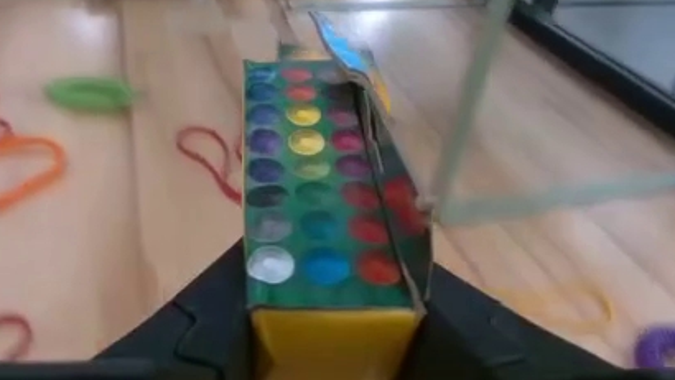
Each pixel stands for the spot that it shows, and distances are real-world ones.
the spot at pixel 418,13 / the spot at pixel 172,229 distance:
39.5 cm
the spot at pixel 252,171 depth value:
9.7 cm
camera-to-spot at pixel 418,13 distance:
56.4 cm
